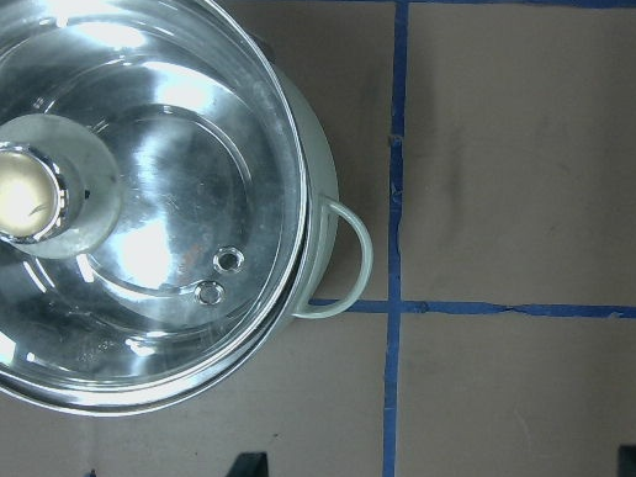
To be aimed dead at the lid, I should move in my camera view up.
The approach depth from the fingertips to the lid is about 25.6 centimeters.
To reach the lid, the hand has to go left.
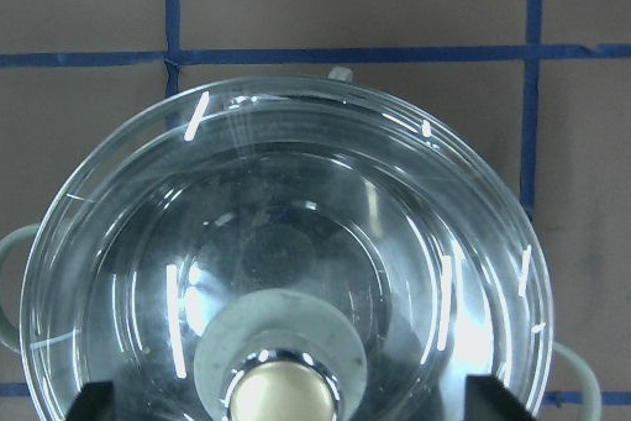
The approach depth from the fingertips to the lid at (250, 336) is about 5.6 centimeters.
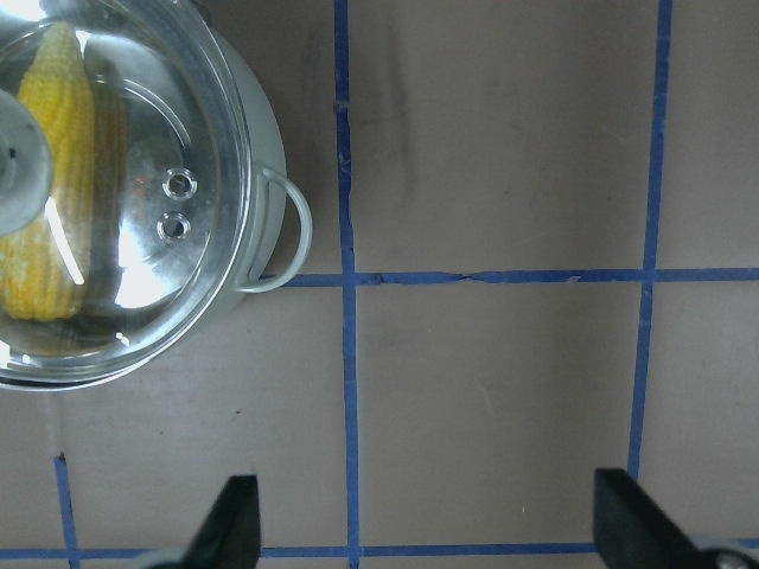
The approach depth from the fingertips to the lid at (125, 225) is about 21.4 centimeters.
